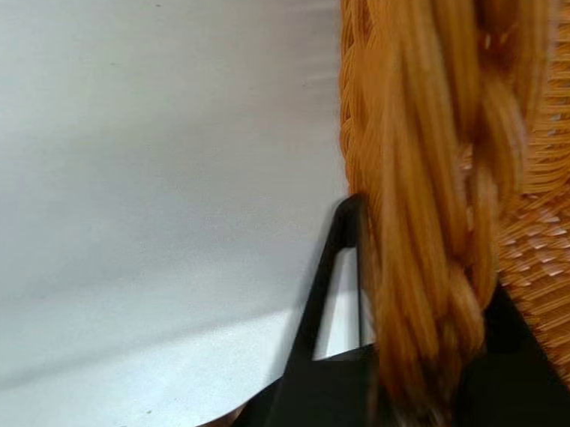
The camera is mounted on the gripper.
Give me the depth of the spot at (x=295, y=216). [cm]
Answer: Roughly 19.1 cm
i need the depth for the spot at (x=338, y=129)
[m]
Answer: Roughly 0.172 m
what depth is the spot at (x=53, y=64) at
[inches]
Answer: Roughly 5.5 in
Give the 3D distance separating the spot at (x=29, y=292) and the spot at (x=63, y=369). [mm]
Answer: Roughly 44 mm
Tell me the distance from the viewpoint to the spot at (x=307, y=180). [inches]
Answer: Roughly 7.2 in
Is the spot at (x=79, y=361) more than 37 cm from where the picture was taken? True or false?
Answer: False
